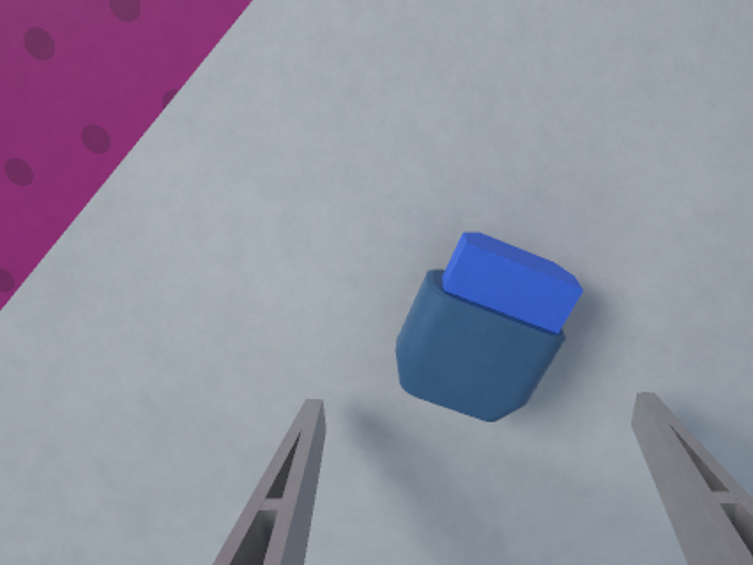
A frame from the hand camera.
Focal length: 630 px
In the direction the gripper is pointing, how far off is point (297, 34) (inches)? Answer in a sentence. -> Projected onto the approach axis, the distance from the fingertips to point (297, 34) comes to 0.5 inches.
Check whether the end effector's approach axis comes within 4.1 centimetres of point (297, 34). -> No
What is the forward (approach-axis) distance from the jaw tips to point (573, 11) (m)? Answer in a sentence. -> Measured along the approach axis, the fingertips are short of point (573, 11) by 0.012 metres.
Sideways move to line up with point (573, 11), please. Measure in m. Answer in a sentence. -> Seen from the wrist camera, point (573, 11) is offset from the fingertips by 0.012 metres right.
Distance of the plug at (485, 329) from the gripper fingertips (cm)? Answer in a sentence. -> The Euclidean distance from the gripper fingertips to the plug at (485, 329) is 2.1 centimetres.
